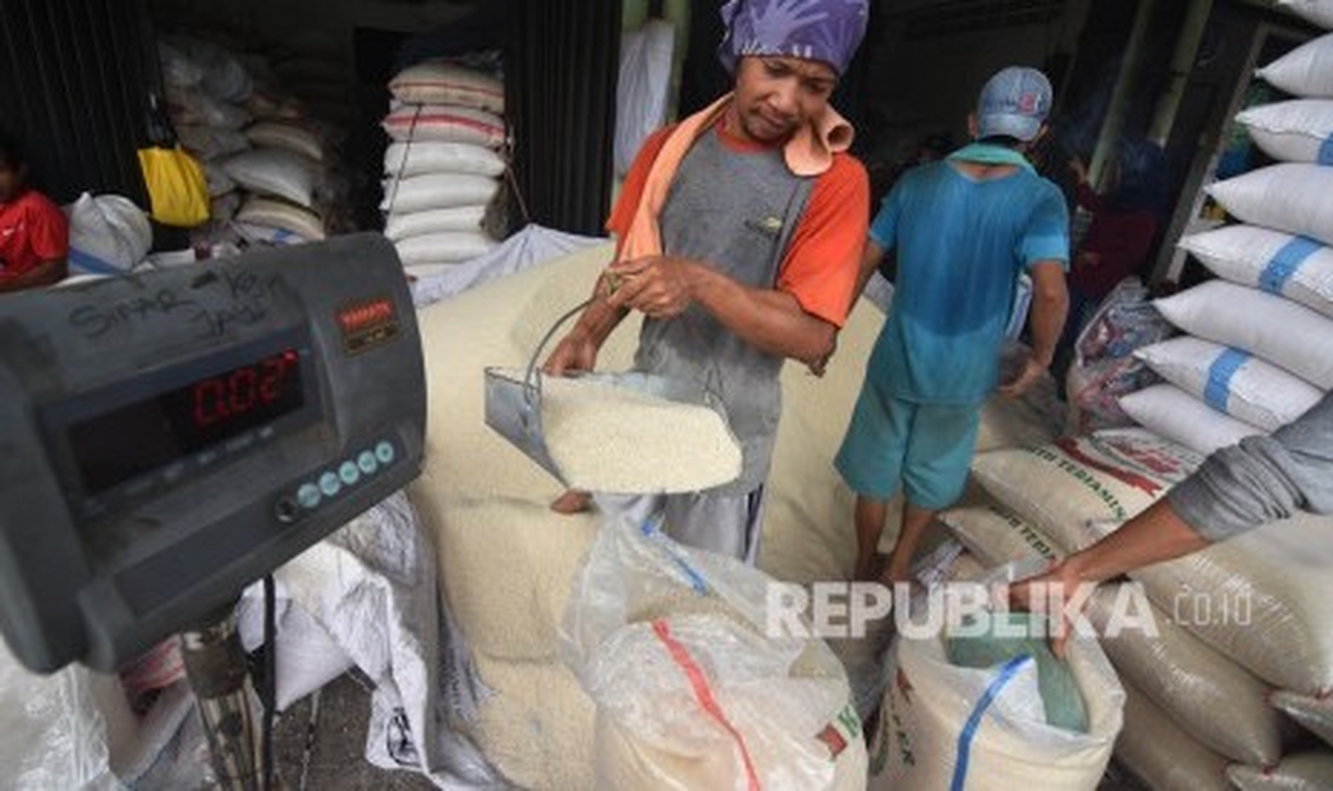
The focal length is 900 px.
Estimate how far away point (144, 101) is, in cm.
322.2
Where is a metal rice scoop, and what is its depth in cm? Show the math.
Position in the image: (528, 396)
Endpoints: (485, 405), (712, 388)
Size in the image = √((712 - 485)² + (405 - 388)²) = 228 px
True size ≈ 36.4 cm
Distance from the camera = focal length · true size / size in the image = 900 · 36.4 / 228 = 143.7 cm
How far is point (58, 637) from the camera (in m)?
0.91
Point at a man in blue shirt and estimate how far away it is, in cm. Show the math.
Position in the image: (956, 313)
Endpoints: (870, 577), (1030, 73)
Size in the image = √((1030 - 870)² + (577 - 73)²) = 529 px
True size ≈ 142.6 cm
Distance from the camera = focal length · true size / size in the image = 900 · 142.6 / 529 = 242.6 cm
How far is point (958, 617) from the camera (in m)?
1.59
